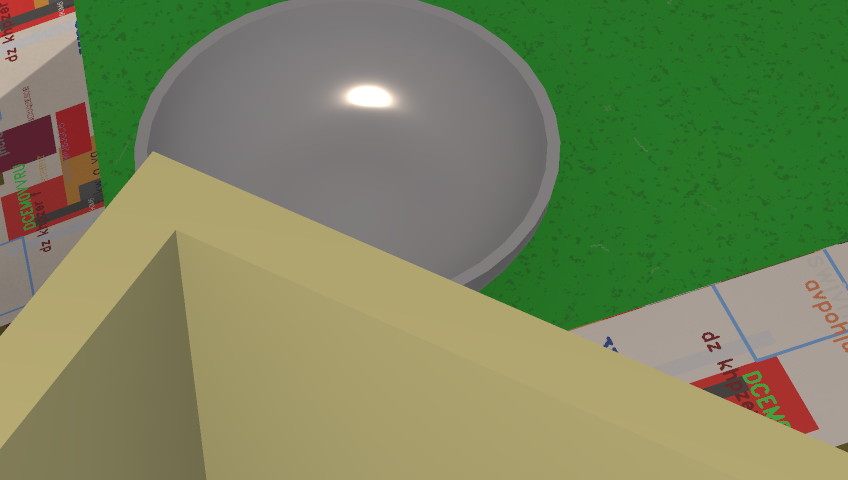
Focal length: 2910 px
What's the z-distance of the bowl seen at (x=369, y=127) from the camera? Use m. About 0.715m.
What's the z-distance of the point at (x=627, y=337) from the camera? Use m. About 0.663m.
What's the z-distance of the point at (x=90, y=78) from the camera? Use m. About 0.733m.
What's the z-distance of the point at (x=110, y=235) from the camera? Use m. About 0.479m.
